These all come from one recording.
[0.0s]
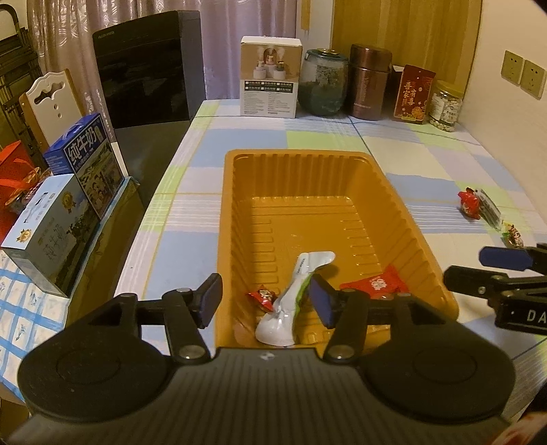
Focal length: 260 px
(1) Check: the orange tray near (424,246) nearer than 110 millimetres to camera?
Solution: No
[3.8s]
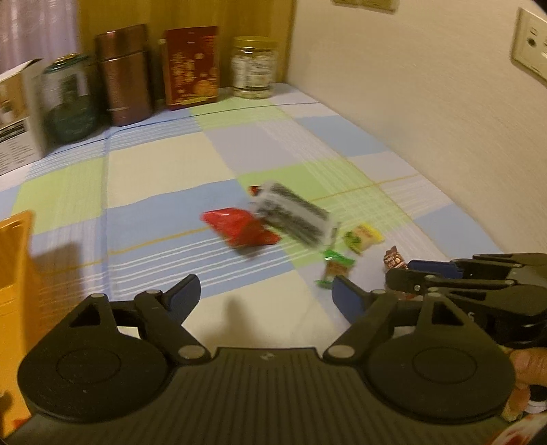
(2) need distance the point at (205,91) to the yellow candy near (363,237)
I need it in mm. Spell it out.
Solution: Four hundred eighteen millimetres
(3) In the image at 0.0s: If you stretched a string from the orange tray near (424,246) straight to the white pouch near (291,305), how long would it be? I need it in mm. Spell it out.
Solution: One hundred fifty millimetres
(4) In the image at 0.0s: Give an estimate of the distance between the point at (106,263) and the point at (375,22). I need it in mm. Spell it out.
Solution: One thousand sixty-three millimetres
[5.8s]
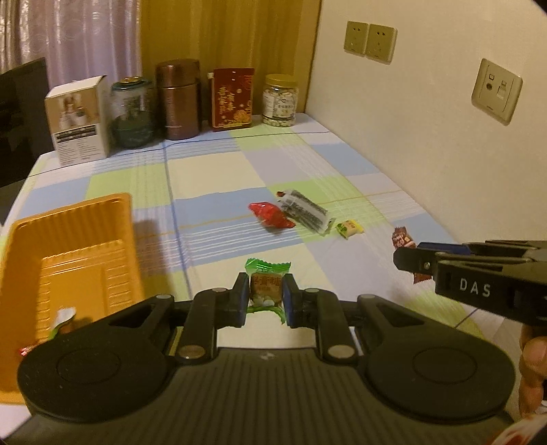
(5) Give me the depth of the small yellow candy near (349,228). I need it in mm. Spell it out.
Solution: Three hundred eighty-four millimetres
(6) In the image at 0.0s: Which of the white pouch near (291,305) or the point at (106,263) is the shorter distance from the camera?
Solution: The white pouch near (291,305)
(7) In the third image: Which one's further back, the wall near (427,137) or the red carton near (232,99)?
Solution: The red carton
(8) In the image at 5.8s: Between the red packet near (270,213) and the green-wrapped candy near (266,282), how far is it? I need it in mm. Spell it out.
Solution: Two hundred sixteen millimetres
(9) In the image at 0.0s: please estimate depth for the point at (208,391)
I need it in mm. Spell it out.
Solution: Forty-six millimetres
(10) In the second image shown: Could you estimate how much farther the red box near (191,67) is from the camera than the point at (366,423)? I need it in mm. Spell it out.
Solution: Three hundred eighty-three millimetres
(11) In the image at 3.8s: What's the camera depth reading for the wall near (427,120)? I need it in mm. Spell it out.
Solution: Three hundred thirty-one millimetres
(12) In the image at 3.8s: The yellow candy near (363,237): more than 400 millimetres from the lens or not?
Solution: No
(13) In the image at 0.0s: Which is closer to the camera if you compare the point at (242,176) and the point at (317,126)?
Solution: The point at (242,176)
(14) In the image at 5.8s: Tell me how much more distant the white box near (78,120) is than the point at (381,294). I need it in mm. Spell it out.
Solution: One hundred eleven millimetres
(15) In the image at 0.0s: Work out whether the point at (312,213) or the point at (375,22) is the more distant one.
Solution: The point at (375,22)
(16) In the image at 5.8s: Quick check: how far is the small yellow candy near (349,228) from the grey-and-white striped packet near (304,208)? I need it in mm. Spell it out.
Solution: Seventy-nine millimetres
